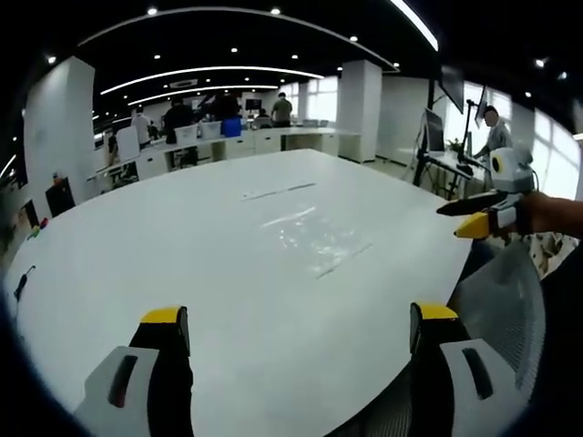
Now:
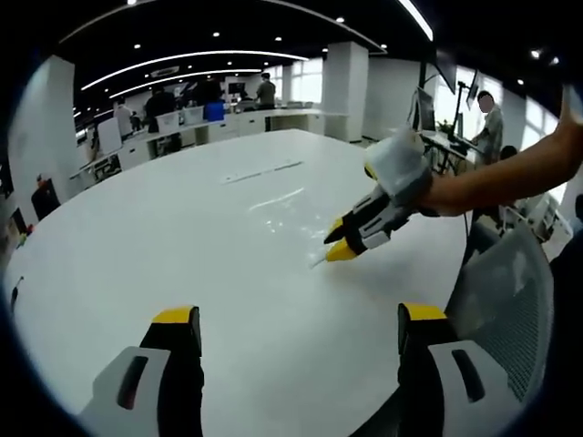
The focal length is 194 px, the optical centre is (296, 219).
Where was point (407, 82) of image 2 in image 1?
[419, 101]
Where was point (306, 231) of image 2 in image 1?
[314, 247]
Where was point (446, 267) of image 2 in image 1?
[443, 283]
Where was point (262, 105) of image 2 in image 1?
[278, 122]
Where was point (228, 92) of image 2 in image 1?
[245, 108]
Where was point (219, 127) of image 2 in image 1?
[236, 142]
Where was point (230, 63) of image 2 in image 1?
[247, 79]
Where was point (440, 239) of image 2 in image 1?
[439, 258]
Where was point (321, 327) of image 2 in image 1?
[321, 329]
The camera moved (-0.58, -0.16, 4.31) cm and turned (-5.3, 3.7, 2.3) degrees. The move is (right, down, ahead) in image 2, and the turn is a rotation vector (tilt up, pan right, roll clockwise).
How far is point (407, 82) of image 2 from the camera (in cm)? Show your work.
Match in image 1: (419, 101)
Lens distortion: too large to triangulate
Depth by eye ≈ 328.9 cm
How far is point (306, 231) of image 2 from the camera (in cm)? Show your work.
Match in image 1: (314, 247)
Lens distortion: small
Without the rotation = (314, 247) rotated by (5.3, -3.7, -2.3) degrees = (302, 228)
Disparity in x = 302 - 306 = -4 px, too small to triangulate
Depth by eye ≈ 36.4 cm
